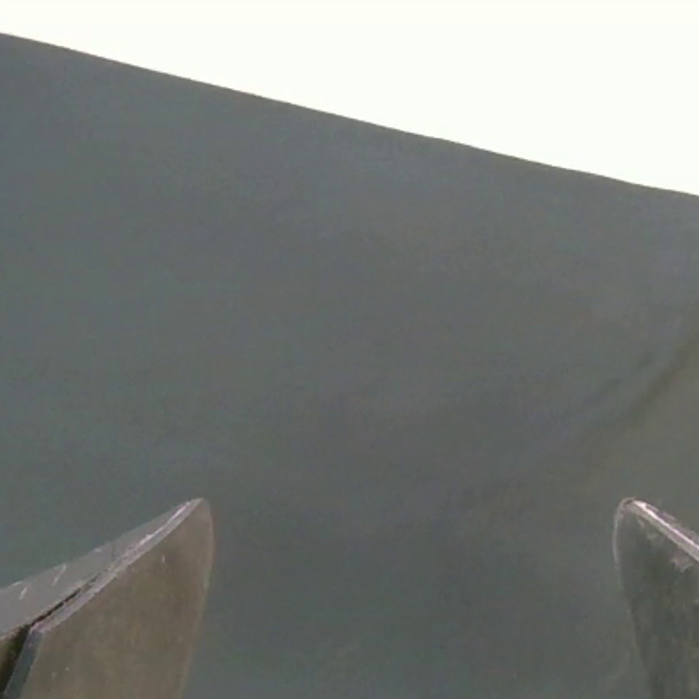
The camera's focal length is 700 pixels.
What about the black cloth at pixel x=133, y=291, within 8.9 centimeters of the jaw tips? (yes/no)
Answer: No
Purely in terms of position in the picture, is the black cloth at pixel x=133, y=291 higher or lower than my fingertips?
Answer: Higher
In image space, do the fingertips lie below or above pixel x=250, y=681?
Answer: Above
